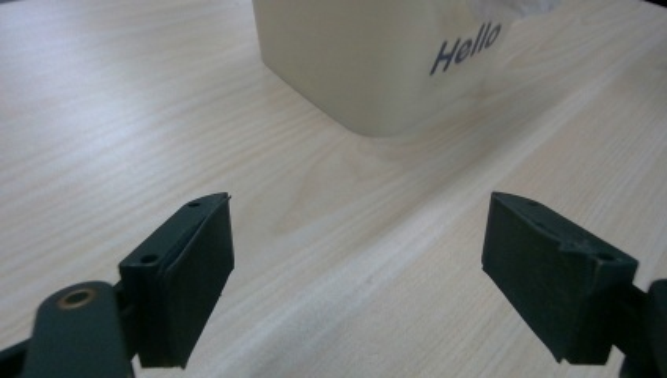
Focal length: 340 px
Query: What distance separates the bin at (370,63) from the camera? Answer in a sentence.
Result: In camera coordinates, the bin at (370,63) has a depth of 18.0 centimetres.
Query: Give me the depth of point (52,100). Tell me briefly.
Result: Looking through the camera, point (52,100) is about 22.3 centimetres away.
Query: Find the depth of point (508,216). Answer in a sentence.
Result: In this image, the depth of point (508,216) is roughly 8.3 centimetres.
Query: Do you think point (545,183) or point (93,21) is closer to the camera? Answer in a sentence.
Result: Between point (545,183) and point (93,21), the one that comes first in depth is point (545,183).
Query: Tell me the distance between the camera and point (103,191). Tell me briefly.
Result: Measured from the camera, point (103,191) is 17.8 centimetres away.
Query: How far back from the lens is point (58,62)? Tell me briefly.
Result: The scene depth at point (58,62) is 25.1 centimetres.
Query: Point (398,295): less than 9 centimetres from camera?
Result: No
